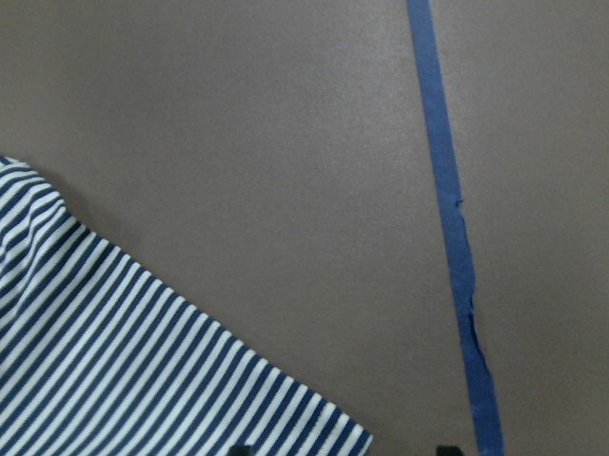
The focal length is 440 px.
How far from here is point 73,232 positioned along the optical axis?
188 millimetres

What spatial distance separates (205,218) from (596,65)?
7.23 inches

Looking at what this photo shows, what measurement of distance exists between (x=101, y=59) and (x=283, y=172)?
0.11 meters

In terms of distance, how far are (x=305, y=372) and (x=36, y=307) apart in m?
0.12

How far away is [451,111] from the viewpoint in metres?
0.19

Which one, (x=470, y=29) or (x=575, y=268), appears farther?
(x=470, y=29)

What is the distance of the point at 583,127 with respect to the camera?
0.612ft

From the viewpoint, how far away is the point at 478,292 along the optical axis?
0.18 m

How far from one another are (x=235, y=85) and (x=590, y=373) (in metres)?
0.19

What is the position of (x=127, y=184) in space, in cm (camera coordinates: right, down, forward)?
(-8.1, -1.9, 19.9)

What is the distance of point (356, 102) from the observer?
0.20 metres

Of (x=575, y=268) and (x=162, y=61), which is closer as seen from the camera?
(x=575, y=268)

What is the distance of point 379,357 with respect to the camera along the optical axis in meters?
0.18

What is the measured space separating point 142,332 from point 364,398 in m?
0.10

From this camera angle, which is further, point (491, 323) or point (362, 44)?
point (362, 44)

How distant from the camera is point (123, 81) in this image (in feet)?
0.68

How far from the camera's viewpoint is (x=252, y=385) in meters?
0.18

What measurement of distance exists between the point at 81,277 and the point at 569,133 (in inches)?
8.56

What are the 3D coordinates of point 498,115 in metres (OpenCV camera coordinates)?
(0.083, -0.048, 0.191)

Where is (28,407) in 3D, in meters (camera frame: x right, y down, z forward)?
(-0.114, 0.075, 0.180)

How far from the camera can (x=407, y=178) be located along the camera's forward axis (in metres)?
0.19
